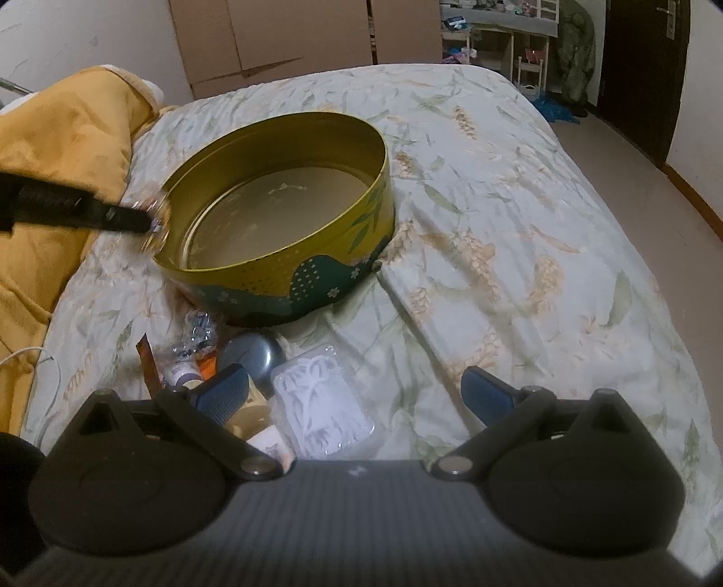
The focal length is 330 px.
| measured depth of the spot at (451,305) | 11 in |
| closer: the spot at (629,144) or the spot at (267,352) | the spot at (267,352) |
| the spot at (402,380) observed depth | 9 in |
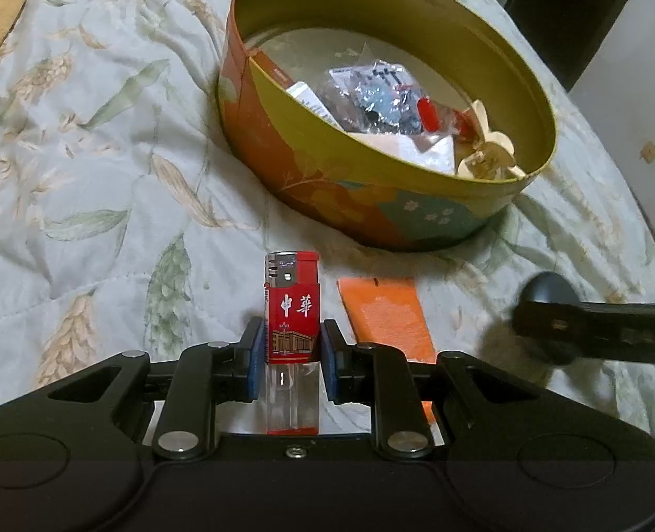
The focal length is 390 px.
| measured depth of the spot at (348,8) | 13 in |
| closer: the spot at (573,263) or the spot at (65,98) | the spot at (65,98) |
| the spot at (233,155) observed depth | 10 in |
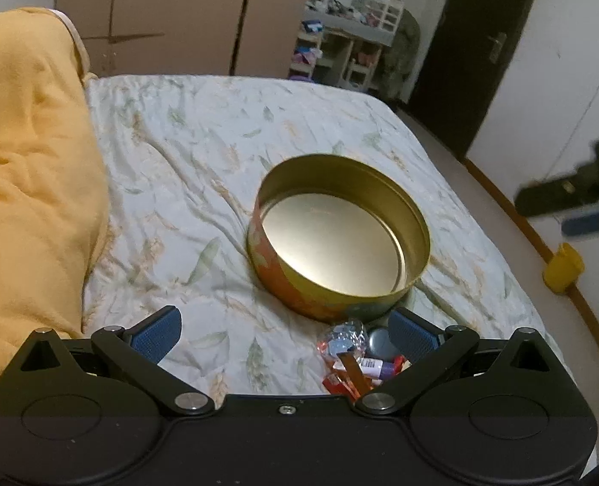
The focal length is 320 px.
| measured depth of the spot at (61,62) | 15 in |
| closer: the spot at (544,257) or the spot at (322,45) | the spot at (544,257) |
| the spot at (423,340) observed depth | 4 in |
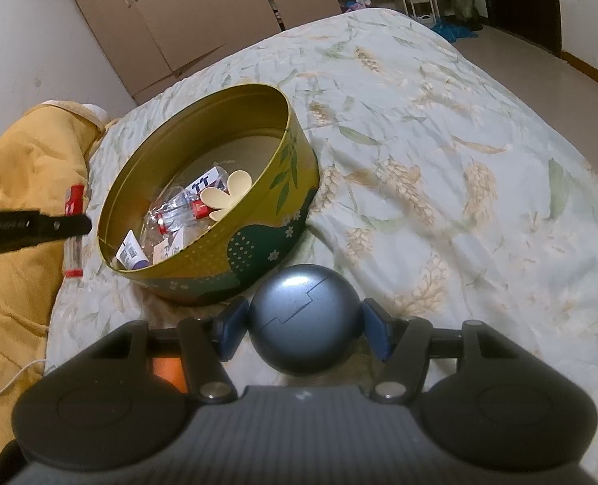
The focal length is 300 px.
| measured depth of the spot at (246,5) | 56 in |
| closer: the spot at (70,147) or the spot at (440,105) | the spot at (440,105) |
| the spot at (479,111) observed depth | 11 in |
